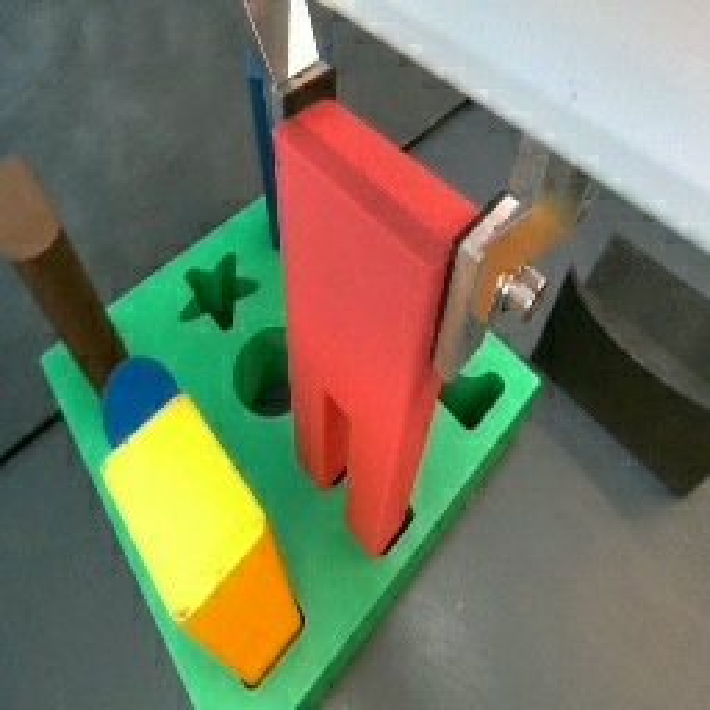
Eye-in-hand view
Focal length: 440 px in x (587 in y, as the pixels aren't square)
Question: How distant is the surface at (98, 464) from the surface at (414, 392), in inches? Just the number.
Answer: 8

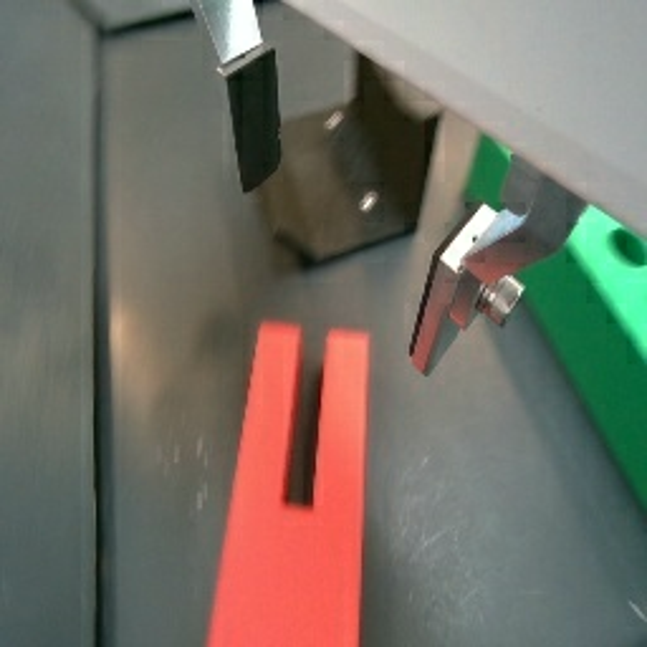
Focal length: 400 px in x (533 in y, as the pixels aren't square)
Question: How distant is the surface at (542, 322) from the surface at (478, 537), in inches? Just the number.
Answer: 4

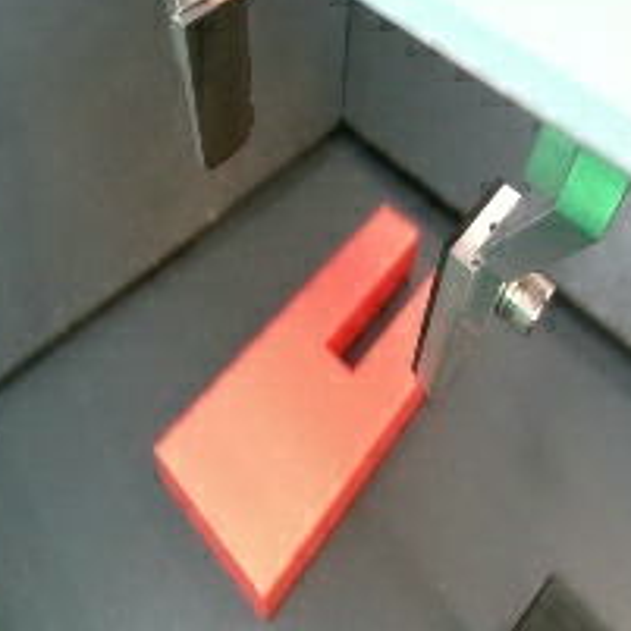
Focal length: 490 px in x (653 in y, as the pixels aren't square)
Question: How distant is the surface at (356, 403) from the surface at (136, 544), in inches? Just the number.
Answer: 4

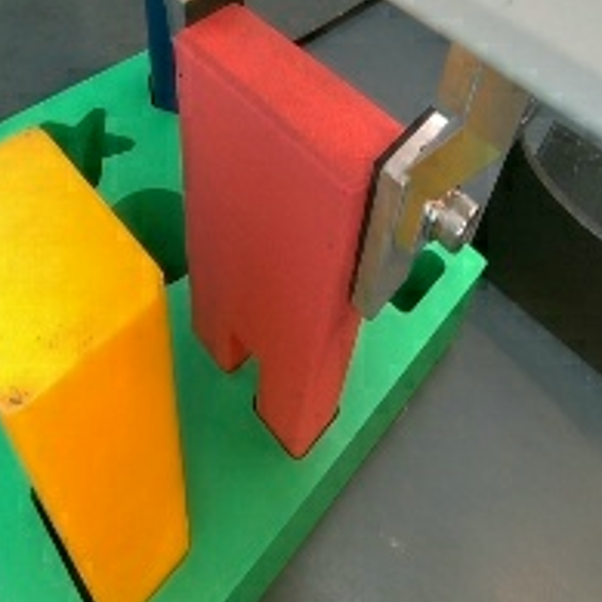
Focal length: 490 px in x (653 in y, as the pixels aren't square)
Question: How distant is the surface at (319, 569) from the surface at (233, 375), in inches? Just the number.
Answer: 3

